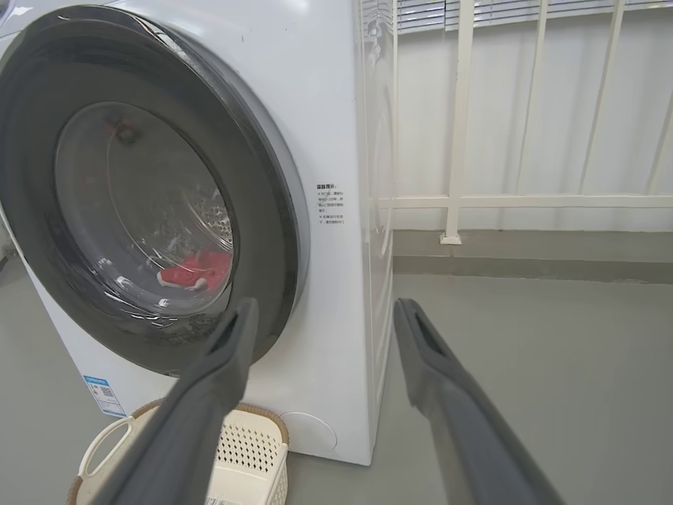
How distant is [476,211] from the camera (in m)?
1.408

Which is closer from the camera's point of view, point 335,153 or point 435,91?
point 335,153

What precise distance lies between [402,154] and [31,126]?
44.71 inches

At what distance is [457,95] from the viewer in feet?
3.840

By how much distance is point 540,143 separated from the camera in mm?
1226

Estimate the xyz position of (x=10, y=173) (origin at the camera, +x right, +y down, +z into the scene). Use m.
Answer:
(-0.467, -0.115, 0.460)

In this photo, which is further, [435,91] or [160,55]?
[435,91]

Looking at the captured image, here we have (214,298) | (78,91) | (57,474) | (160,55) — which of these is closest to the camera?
(160,55)

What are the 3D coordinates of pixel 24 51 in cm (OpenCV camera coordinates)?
(-35.2, -22.8, 36.8)

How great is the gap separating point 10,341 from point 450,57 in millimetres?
1738

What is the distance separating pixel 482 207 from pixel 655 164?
512mm

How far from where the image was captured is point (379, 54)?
47.1 cm

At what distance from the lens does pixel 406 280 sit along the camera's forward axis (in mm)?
1254

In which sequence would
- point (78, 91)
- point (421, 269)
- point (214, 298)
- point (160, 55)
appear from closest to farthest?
1. point (160, 55)
2. point (78, 91)
3. point (214, 298)
4. point (421, 269)

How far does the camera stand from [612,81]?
1108 mm

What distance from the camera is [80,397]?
78.2 centimetres

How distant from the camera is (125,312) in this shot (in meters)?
0.534

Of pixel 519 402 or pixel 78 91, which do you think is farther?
pixel 519 402

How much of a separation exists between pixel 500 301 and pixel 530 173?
0.495 metres

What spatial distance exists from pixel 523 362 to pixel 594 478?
30.2cm

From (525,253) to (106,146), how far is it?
123.9cm

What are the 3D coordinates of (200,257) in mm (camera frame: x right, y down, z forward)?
(-237, 8, 585)

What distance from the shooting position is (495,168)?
1295 mm
